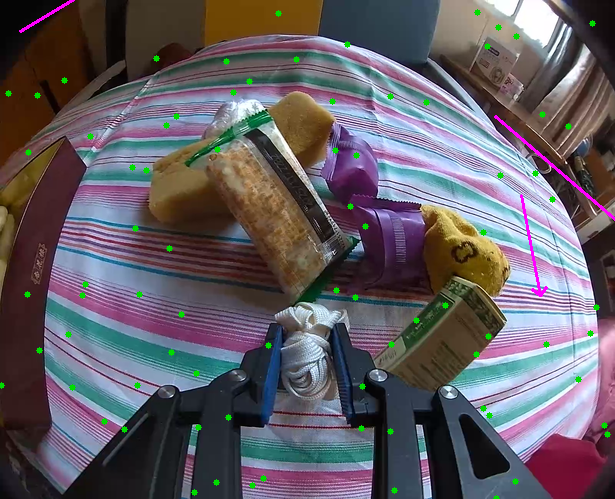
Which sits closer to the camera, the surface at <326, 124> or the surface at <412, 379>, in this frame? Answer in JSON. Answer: {"answer": "surface at <412, 379>"}
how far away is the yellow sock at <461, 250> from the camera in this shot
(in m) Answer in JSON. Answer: {"answer_m": 0.104}
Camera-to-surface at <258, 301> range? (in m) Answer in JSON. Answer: {"answer_m": 0.135}
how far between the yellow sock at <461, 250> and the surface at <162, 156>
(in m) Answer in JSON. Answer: {"answer_m": 0.244}
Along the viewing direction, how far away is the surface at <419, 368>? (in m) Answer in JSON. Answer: {"answer_m": 0.091}
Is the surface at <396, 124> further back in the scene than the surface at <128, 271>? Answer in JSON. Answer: {"answer": true}
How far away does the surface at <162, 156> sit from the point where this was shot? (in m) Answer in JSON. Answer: {"answer_m": 0.171}
